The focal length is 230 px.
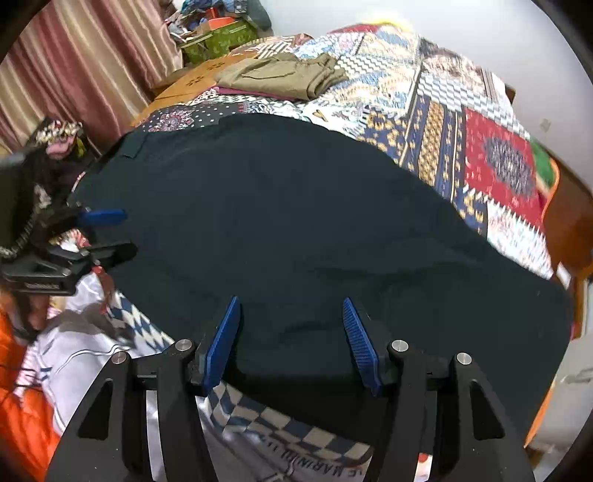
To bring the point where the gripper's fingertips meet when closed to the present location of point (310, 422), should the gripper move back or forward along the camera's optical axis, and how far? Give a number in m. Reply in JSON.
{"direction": "back", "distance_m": 0.034}

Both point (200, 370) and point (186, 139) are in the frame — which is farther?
point (186, 139)

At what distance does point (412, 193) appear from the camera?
0.152 m

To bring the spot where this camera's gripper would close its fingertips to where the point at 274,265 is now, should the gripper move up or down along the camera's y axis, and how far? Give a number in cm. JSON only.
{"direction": "up", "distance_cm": 2.4}

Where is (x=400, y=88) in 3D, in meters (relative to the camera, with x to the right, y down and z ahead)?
(0.180, -0.257, 0.277)

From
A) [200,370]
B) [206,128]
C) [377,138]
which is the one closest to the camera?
[200,370]

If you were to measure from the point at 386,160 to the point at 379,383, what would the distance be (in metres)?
0.162

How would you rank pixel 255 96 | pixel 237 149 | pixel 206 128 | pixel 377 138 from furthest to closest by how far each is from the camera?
pixel 255 96 → pixel 206 128 → pixel 377 138 → pixel 237 149

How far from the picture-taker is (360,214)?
15.0 cm

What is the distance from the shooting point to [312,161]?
17.8 centimetres

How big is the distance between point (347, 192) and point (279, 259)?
69 millimetres

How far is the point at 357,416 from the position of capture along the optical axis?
9.3 cm

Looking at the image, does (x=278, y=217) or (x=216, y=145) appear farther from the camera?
(x=216, y=145)

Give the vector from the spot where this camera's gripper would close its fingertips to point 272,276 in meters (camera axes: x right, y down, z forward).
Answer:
(-0.012, -0.018, 0.012)

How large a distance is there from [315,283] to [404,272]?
57 millimetres

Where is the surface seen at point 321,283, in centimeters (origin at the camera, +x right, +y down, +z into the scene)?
(1.9, 2.2, 13.3)

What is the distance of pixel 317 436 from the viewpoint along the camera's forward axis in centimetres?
9.3

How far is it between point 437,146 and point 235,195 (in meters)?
0.252

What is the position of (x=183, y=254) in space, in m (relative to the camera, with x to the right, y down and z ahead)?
(-0.082, 0.007, 0.164)

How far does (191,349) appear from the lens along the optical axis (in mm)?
72

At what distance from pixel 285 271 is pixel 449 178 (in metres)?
0.218

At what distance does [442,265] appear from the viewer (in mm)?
130

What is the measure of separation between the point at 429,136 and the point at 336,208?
20.6cm

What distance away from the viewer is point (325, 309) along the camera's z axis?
12.5cm

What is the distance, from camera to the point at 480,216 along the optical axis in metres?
0.183

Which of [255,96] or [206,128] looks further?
[255,96]

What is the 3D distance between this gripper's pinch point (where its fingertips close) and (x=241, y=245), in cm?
5.8
